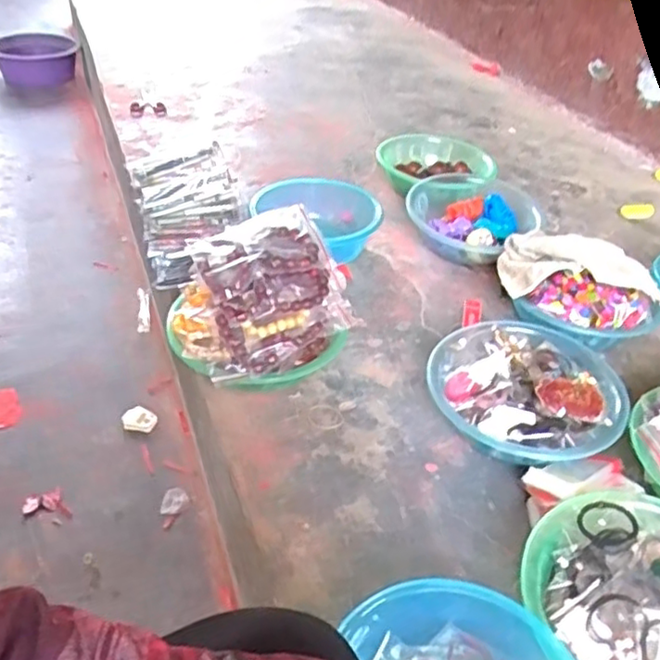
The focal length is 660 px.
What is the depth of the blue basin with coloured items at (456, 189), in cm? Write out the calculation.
Opposite edges: (405, 209), (541, 226)
Physical size ≈ 23.8 cm
Size in the image = √((541 - 405)² + (226 - 209)²) = 137 px
Depth = focal length × physical size / size in the image = 660 × 23.8 / 137 = 114.7 cm
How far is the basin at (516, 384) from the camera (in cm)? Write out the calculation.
Opposite edges: (429, 393), (628, 393)
Physical size ≈ 25.3 cm
Size in the image = 628 - 429 = 199 px
Depth = focal length × physical size / size in the image = 660 × 25.3 / 199 = 83.9 cm
